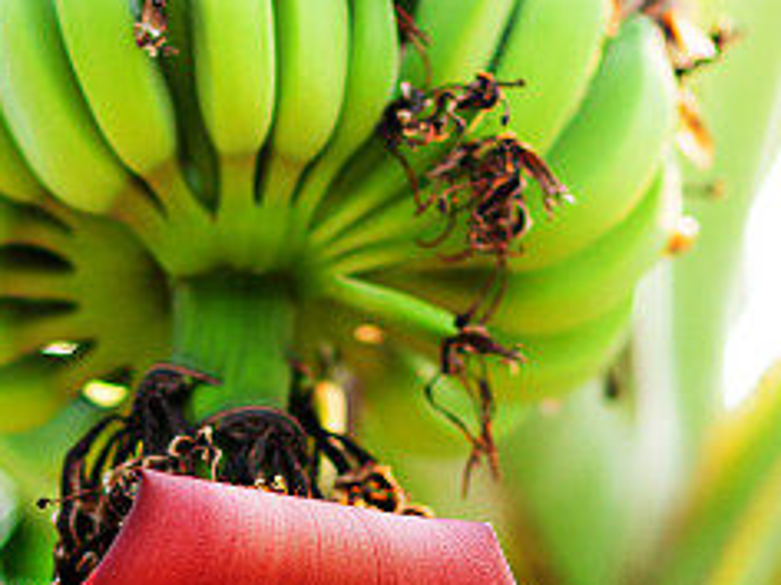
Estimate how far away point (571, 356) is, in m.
1.94
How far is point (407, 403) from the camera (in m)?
1.93
